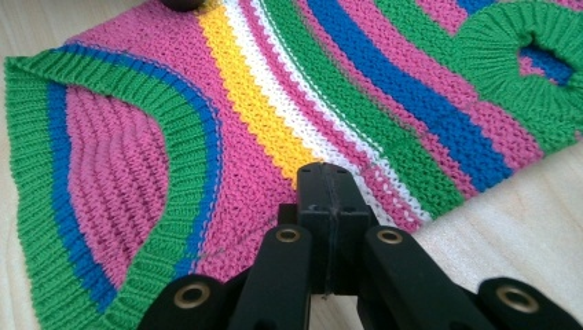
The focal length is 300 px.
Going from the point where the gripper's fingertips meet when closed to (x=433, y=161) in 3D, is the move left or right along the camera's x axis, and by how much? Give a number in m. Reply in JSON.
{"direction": "right", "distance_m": 0.037}

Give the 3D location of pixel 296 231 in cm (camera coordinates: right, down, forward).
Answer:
(0.1, 1.5, 6.7)

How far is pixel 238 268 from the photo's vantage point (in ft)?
0.278

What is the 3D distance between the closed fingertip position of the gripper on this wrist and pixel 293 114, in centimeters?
3.0

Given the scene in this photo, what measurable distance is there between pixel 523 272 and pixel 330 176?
7.5 cm

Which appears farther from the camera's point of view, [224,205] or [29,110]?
[29,110]

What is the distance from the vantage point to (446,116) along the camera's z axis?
0.377 ft

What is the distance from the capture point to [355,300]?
94 mm

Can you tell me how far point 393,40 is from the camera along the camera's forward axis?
13.3 centimetres

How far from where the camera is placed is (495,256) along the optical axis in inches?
4.00

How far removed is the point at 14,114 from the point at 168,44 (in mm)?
75

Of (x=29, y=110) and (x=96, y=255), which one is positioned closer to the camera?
(x=96, y=255)

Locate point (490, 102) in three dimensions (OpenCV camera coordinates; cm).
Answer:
(7.7, -2.4, 11.5)

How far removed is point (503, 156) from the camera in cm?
10.7

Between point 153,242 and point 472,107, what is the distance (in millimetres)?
124

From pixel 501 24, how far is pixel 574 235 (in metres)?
0.090

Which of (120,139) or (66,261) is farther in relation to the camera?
(120,139)

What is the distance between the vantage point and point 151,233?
0.100 m

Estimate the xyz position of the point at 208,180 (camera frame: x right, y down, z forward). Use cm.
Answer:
(-3.2, 0.6, 11.4)

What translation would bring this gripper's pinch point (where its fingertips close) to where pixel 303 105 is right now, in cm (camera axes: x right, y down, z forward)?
(-0.4, -3.1, 1.1)

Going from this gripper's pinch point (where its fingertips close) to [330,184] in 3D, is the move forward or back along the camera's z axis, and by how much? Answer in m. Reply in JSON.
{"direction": "back", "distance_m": 0.031}

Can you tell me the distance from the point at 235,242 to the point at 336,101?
0.229ft

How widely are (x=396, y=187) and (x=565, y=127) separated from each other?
0.236 ft

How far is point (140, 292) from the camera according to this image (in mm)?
84

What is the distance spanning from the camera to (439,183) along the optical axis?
0.093 metres
